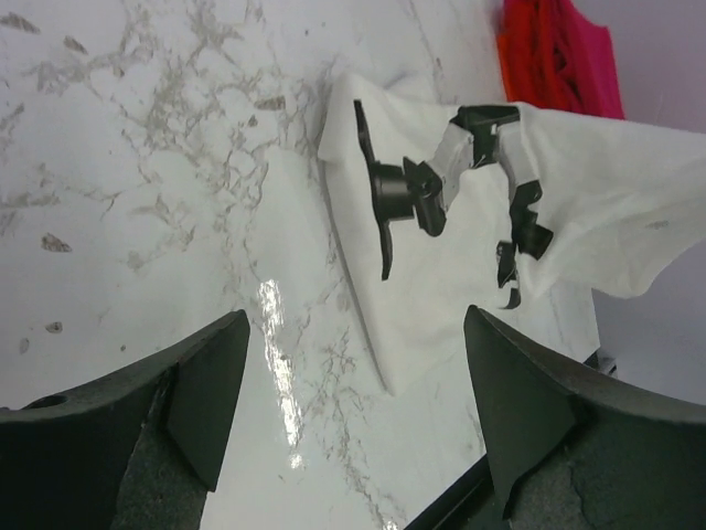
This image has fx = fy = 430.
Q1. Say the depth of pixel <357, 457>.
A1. 11.1 in

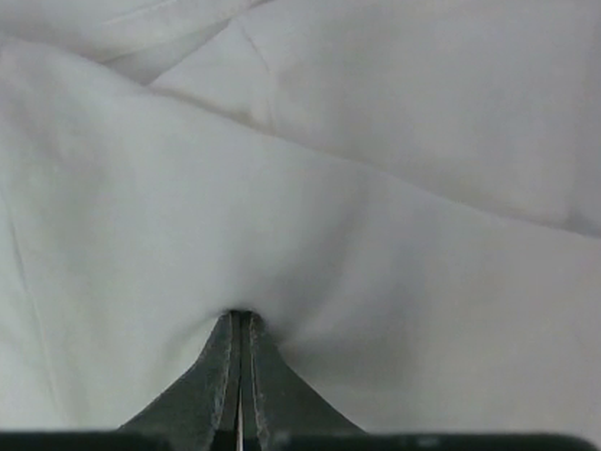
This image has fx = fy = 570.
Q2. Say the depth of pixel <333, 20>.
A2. 5.6 in

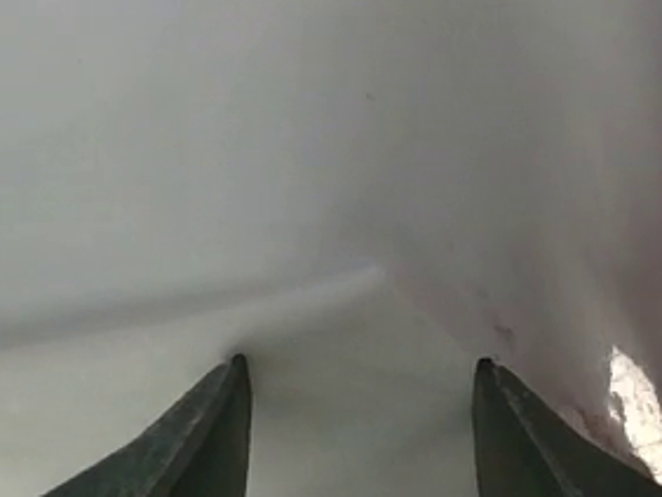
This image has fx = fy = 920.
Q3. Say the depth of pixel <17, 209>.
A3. 6.3 in

